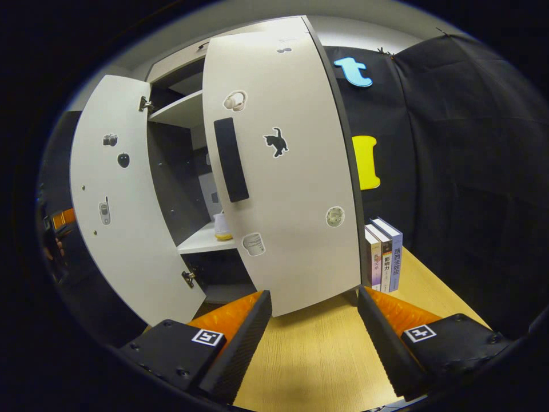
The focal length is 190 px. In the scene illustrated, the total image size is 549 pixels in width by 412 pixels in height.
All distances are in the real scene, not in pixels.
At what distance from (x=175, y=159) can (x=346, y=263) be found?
2.103ft

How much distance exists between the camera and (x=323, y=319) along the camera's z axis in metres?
0.443

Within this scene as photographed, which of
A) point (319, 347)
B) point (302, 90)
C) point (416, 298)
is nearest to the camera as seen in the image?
point (302, 90)

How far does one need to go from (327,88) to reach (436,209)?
903mm

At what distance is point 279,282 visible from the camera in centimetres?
37.5

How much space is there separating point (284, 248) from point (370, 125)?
79.6 centimetres

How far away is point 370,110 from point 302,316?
105.6 cm

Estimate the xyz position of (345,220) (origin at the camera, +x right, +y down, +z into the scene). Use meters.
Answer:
(0.149, 0.035, 0.362)

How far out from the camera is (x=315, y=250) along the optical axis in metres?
0.371

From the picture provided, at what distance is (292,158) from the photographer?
0.327 m

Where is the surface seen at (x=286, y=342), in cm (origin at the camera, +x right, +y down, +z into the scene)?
(0.9, 44.2, 38.5)

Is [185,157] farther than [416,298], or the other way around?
[185,157]

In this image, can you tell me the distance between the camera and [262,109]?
296mm

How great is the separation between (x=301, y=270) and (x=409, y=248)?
97.6 centimetres

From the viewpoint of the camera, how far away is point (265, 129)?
0.309 m

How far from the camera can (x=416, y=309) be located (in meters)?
0.069

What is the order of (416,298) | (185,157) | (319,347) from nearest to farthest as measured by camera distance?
(319,347) < (416,298) < (185,157)

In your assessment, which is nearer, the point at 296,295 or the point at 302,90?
the point at 302,90

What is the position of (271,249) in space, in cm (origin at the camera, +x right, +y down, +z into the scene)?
(-0.7, 9.7, 35.5)

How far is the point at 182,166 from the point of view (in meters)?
0.590

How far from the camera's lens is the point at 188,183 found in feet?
2.031

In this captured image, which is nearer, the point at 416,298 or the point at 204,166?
the point at 416,298

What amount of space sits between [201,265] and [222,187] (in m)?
0.392
